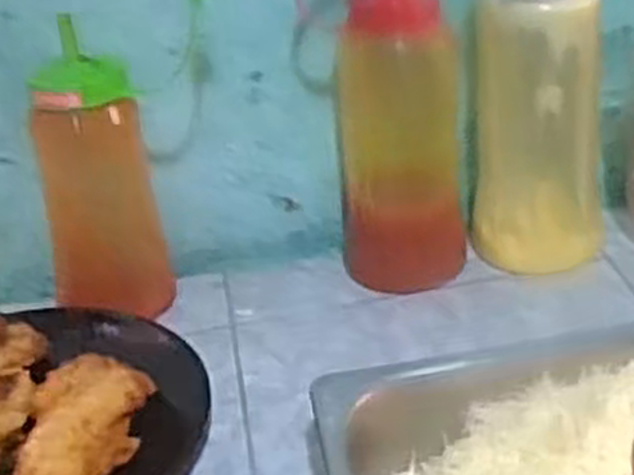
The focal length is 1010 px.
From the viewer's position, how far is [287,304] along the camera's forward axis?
699 millimetres

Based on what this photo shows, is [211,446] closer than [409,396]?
No

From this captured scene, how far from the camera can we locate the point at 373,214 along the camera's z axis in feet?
2.27

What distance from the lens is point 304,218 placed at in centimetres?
75.6

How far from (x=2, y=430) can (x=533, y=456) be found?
28.6cm

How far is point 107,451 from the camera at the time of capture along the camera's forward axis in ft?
1.80

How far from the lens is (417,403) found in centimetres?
52.2

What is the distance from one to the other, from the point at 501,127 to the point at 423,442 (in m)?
0.24

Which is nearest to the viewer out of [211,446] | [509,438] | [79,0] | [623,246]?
[509,438]

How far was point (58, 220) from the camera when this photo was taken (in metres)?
0.66

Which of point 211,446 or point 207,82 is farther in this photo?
point 207,82

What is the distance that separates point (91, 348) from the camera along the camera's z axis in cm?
63.0

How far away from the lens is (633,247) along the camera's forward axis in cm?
71.4

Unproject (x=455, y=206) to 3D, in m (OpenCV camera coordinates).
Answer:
(0.098, -0.022, 0.705)

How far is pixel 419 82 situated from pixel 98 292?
0.838 ft

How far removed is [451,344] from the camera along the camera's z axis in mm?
640

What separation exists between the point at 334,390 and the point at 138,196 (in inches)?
8.95

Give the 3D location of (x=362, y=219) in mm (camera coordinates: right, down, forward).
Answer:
(31, -12, 696)

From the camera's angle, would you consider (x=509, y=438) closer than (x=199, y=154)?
Yes

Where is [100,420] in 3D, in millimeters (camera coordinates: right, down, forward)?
(-117, 99, 568)

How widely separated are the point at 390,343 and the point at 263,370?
0.268ft

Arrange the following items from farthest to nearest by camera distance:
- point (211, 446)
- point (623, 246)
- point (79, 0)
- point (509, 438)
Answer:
point (623, 246) → point (79, 0) → point (211, 446) → point (509, 438)

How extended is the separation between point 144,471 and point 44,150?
0.21 meters
